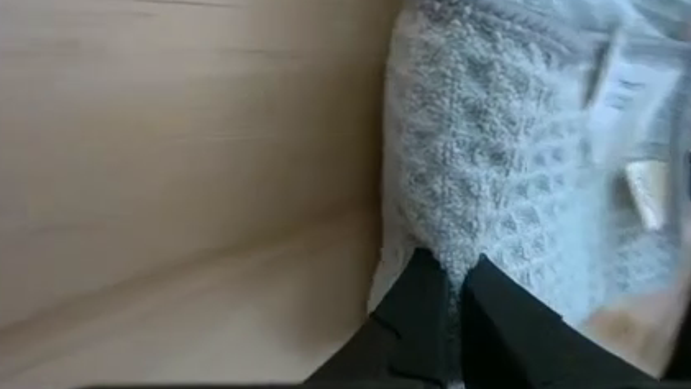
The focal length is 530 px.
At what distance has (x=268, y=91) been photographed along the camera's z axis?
0.10 m

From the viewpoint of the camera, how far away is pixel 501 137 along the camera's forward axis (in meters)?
0.11

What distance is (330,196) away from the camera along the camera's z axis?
0.379 ft

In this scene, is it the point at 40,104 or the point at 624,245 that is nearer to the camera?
the point at 40,104

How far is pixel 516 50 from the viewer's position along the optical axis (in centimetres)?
11.5

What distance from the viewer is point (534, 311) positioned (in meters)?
0.08

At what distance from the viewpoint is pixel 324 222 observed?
0.12m

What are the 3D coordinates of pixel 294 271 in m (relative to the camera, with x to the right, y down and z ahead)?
(-0.010, 0.016, 0.115)

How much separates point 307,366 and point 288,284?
2.6cm

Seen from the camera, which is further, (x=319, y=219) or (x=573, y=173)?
(x=573, y=173)

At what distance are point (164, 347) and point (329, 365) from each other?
46 millimetres

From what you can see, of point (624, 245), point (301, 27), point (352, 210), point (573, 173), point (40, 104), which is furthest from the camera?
point (624, 245)

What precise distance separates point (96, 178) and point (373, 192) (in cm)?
6.1

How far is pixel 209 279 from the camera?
10.1 cm

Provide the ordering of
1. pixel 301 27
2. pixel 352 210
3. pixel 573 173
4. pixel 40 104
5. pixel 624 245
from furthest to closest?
pixel 624 245
pixel 573 173
pixel 352 210
pixel 301 27
pixel 40 104

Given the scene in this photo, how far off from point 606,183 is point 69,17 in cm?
15.6

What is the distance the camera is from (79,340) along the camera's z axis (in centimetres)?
8.7

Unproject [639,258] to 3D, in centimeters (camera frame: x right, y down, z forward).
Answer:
(10.7, 2.4, 18.5)

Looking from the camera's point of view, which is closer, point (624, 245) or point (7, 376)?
point (7, 376)

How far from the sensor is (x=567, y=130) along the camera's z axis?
14.5cm

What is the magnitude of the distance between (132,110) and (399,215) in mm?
54

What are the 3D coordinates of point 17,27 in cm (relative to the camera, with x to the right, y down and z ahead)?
(-4.0, -2.0, 6.8)
